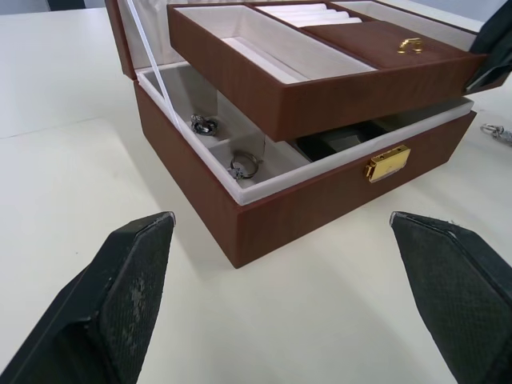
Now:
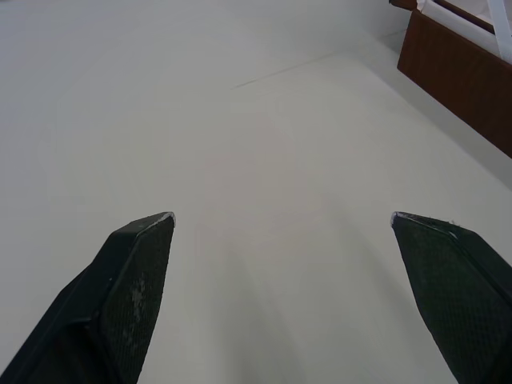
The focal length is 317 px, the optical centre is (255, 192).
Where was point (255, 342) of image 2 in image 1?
out of view
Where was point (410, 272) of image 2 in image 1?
on the gripper
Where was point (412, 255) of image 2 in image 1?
on the gripper
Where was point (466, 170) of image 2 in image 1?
hidden
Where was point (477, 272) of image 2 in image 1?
on the gripper
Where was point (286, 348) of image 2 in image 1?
out of view
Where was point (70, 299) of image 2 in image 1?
on the gripper
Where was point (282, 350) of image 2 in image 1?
out of view
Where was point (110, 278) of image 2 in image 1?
on the gripper
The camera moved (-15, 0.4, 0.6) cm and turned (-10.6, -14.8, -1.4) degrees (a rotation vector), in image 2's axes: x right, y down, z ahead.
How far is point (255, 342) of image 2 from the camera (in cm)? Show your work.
Same point in image 1: out of view, so can't triangulate
Depth ≈ 16.1 cm
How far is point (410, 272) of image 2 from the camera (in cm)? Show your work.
Same point in image 1: it moves with the camera, so can't triangulate
Depth ≈ 8.9 cm
